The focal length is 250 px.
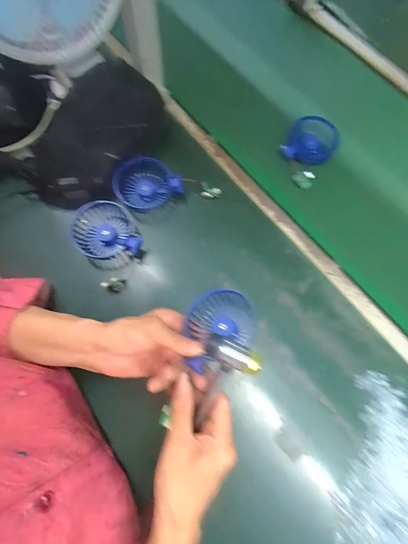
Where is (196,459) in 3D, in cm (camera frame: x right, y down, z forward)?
(-0.7, 16.8, 22.3)

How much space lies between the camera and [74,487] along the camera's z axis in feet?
0.76

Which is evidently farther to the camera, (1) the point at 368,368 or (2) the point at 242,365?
(1) the point at 368,368

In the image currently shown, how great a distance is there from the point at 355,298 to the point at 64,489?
1.410 feet

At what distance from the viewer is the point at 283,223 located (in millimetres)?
424

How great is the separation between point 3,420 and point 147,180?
35.0 centimetres

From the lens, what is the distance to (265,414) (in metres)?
0.34

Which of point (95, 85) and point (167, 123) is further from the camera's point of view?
point (167, 123)

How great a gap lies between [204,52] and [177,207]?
30.0 cm

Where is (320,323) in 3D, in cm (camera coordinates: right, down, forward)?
(17.7, 7.8, 37.7)

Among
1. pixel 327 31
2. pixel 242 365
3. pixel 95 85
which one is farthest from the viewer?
pixel 327 31

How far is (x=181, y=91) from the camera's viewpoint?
1.584 feet

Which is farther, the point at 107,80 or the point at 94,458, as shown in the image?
the point at 107,80

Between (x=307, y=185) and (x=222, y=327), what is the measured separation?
11.95 inches

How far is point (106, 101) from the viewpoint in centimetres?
39.3

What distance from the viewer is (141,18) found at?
1.190ft

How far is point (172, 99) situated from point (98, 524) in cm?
60.1

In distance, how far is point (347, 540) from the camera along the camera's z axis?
30.5cm

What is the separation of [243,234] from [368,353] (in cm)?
25.9

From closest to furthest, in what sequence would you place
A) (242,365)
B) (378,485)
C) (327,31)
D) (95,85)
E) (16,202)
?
(242,365) < (378,485) < (95,85) < (16,202) < (327,31)

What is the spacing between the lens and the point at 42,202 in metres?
0.42

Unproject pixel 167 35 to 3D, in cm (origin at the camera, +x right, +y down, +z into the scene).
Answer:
(-5.8, -37.5, 39.4)

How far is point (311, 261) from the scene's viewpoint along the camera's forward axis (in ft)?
1.31
